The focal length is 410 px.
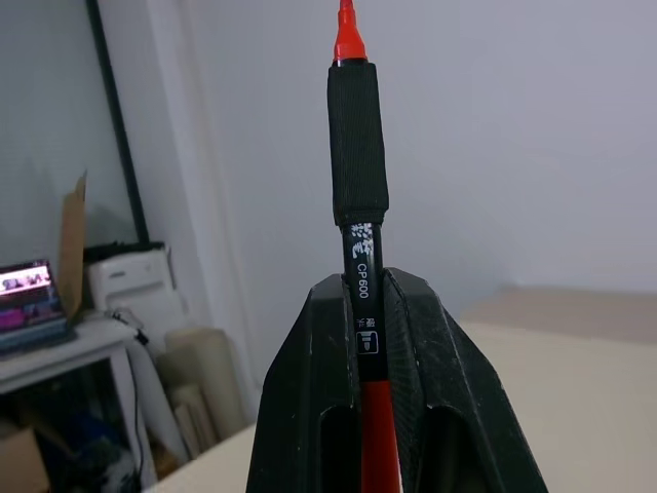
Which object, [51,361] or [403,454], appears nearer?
[403,454]

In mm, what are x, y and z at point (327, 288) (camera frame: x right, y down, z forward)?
(-1, 9, 94)

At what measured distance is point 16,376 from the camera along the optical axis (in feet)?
2.694

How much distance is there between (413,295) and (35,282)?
1.251 m

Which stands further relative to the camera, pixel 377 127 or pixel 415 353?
pixel 377 127

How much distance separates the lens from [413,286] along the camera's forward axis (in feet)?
0.287

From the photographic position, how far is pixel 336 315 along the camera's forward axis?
0.079 meters

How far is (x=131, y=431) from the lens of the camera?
3.334 feet

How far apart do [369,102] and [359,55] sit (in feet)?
0.044

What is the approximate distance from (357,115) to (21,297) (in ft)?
4.031

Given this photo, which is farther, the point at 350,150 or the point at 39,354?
the point at 39,354

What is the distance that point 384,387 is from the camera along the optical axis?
0.090 meters

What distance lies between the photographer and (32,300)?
3.387 feet

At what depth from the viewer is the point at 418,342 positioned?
2.70 inches

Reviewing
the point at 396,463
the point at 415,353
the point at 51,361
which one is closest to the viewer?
the point at 415,353

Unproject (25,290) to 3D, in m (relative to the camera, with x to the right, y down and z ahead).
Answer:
(-0.791, 0.105, 1.027)

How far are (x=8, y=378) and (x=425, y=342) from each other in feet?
3.392

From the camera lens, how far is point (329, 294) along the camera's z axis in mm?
90

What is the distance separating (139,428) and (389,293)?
45.60 inches

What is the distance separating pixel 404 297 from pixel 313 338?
2.1cm

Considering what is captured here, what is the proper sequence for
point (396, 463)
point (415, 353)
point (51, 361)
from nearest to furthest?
point (415, 353)
point (396, 463)
point (51, 361)

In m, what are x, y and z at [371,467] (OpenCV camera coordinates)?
(0.009, 0.048, 0.089)

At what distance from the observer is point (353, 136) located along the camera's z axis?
98 mm
